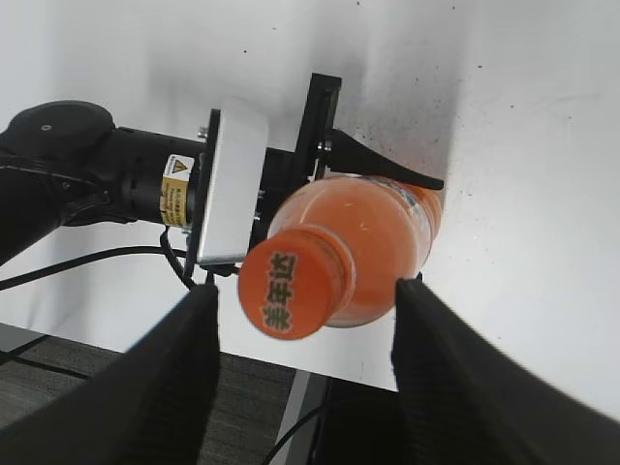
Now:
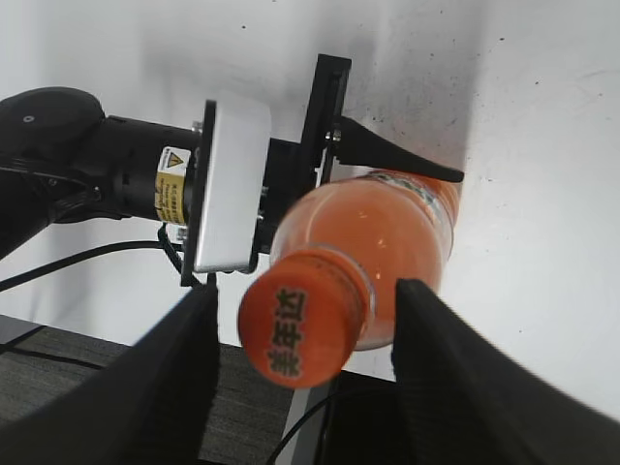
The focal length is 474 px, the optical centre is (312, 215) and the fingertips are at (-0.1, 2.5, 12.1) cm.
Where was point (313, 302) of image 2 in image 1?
[301, 264]
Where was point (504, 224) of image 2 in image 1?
[483, 235]
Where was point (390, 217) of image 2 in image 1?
[372, 207]
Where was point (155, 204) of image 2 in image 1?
[160, 207]
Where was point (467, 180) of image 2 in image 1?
[449, 194]
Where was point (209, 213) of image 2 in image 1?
[212, 207]
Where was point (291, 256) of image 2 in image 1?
[284, 230]
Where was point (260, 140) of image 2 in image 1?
[258, 146]
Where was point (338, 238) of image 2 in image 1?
[326, 220]
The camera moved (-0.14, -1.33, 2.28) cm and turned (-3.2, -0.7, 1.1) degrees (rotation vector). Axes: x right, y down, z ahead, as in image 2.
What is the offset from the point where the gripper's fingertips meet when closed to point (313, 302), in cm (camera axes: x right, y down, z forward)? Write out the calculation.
Same point in image 1: (301, 264)
Lens distortion: small
Without the rotation = (301, 264) rotated by (3.2, 0.7, -1.1) degrees = (308, 238)
Disparity in y = 238 - 302 = -64 px
Pixels from centre = 238 - 215 = 23 px
Depth = (focal length * move down - pixels from centre * move ahead) / disparity = (474 * (-1.33) - 23 * 2.28) / (-64) = (-630.42 - 52.44) / (-64) = -682.86 / (-64) = 10.7 cm
Right of the camera = (x - centre x) * depth / focal length = (313 - 312) * 10.7 / 474 = 0.0 cm
Down from the camera = (y - centre y) * depth / focal length = (302 - 215) * 10.7 / 474 = 2.0 cm
From the fingertips = (right, down, depth) - fingertips = (0.0, 2.0, 10.7) - (-0.1, 2.5, 12.1) = (0.1, -0.5, -1.4) cm
Between the fingers? maybe
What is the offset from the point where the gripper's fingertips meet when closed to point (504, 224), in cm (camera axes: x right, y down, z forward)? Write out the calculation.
Same point in image 1: (483, 235)
Lens distortion: small
Without the rotation = (483, 235) rotated by (3.2, 0.7, -1.1) degrees = (490, 205)
Disparity in y = 205 - 224 = -19 px
Pixels from centre = 205 - 215 = -10 px
Depth = (focal length * move down - pixels from centre * move ahead) / disparity = (474 * (-1.33) - (-10) * 2.28) / (-19) = (-630.42 - (-22.8)) / (-19) = -607.62 / (-19) = 32.0 cm
Right of the camera = (x - centre x) * depth / focal length = (504 - 312) * 32.0 / 474 = 13.0 cm
Down from the camera = (y - centre y) * depth / focal length = (224 - 215) * 32.0 / 474 = 0.6 cm
From the fingertips = (right, down, depth) - fingertips = (13.0, 0.6, 32.0) - (-0.1, 2.5, 12.1) = (13.1, -1.9, 19.9) cm
Between the fingers? no
